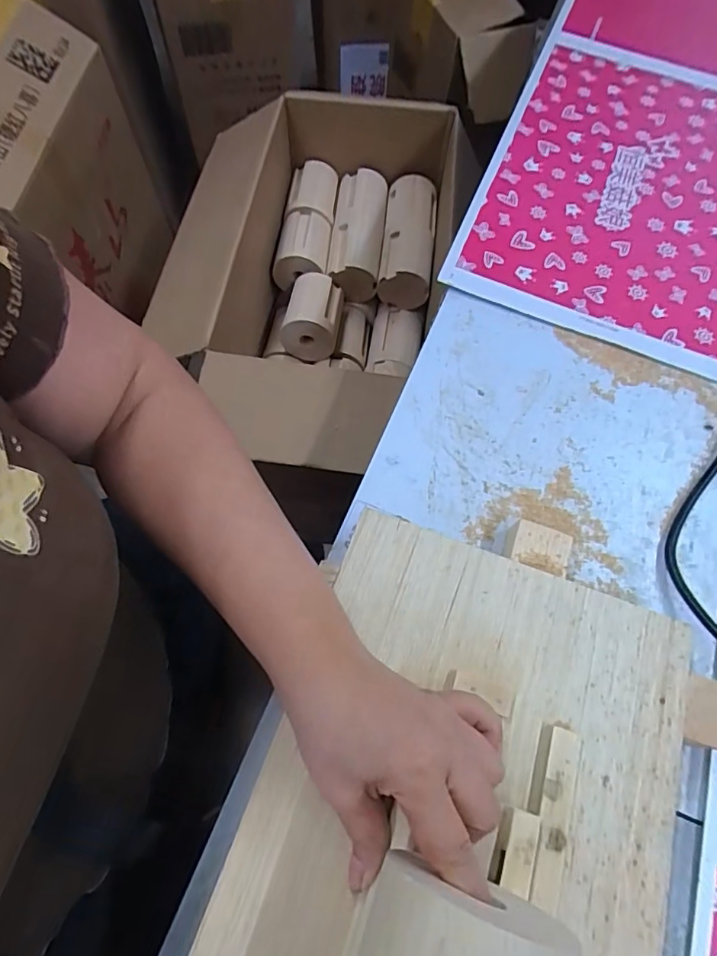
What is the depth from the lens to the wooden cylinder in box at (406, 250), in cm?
80.6
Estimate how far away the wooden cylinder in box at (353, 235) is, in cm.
80.2
